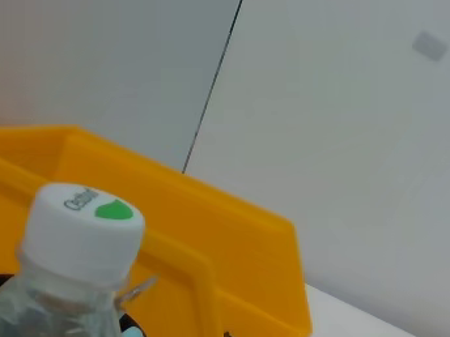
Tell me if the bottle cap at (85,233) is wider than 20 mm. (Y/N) Y
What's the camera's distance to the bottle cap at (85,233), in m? Estimated at 0.210 m.
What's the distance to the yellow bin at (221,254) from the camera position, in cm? The camera is 53.3 cm from the yellow bin at (221,254).
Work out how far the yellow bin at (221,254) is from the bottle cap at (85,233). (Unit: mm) Close to 333 mm.
